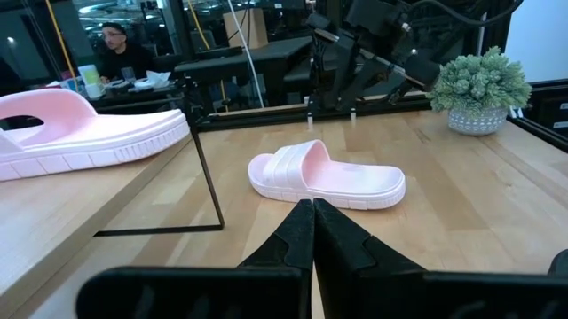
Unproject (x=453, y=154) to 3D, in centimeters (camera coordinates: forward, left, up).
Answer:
(48.2, -28.1, 1.3)

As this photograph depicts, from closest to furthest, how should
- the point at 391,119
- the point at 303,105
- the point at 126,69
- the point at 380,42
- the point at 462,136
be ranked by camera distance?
the point at 380,42, the point at 462,136, the point at 391,119, the point at 303,105, the point at 126,69

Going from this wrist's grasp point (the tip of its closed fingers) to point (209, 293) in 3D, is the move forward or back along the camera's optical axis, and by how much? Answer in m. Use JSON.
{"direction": "back", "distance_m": 0.075}

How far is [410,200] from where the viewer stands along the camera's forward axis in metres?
0.387

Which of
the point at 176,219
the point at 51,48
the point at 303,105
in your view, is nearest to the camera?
the point at 176,219

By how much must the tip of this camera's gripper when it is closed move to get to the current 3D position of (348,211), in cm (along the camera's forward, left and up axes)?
(27.6, -7.3, -4.7)

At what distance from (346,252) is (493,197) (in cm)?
39.7

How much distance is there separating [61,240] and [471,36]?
0.788 metres

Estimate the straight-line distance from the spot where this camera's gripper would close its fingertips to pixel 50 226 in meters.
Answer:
0.170

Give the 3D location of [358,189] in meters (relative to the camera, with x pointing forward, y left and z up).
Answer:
(0.382, -0.096, -0.036)

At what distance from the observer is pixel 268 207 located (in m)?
0.416

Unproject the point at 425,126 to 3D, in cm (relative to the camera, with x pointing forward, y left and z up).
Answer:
(60.6, -29.4, 7.6)

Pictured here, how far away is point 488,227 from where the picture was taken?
32.4 centimetres

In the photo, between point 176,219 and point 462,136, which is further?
point 462,136

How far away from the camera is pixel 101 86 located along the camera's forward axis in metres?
1.791

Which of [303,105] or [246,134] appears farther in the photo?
[303,105]

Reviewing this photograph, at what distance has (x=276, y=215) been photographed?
0.397m

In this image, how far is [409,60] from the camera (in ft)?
1.139

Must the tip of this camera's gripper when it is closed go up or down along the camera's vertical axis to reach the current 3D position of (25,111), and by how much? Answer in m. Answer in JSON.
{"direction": "up", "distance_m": 0.067}

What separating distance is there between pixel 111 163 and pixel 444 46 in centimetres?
70.6

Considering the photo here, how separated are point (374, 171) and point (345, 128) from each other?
267 millimetres

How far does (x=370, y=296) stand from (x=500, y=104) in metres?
0.556

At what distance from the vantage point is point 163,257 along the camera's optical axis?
1.150 feet

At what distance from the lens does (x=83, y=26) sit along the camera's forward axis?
2.512 meters

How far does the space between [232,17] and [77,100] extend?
102.0 centimetres

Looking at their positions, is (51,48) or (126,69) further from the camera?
(51,48)

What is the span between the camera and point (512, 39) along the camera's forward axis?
62.1 cm
